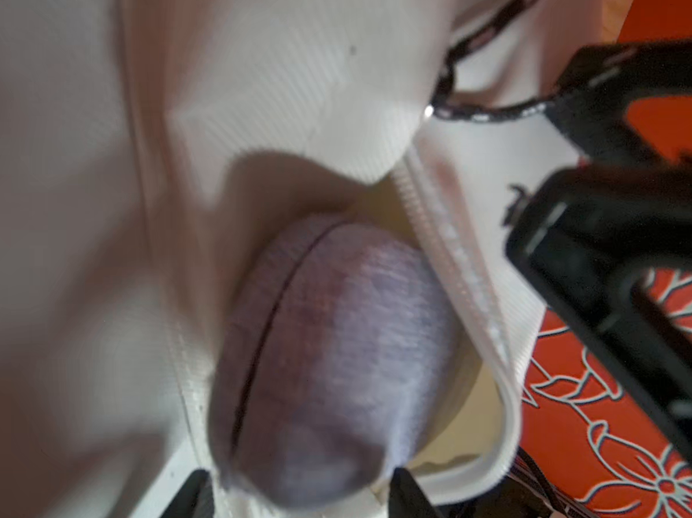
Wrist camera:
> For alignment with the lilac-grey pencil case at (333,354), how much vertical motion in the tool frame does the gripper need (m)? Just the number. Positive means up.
0.041
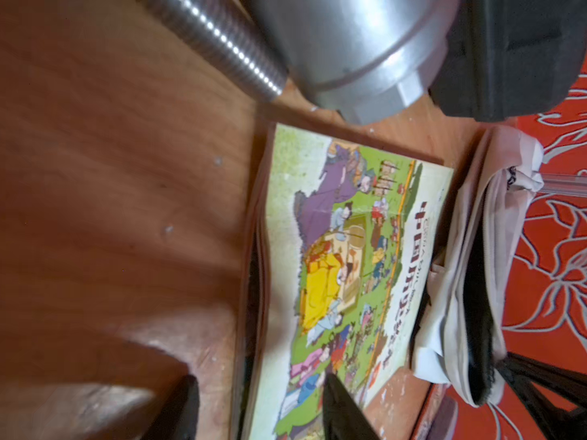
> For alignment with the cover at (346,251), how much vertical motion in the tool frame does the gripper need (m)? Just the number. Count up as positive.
0.019
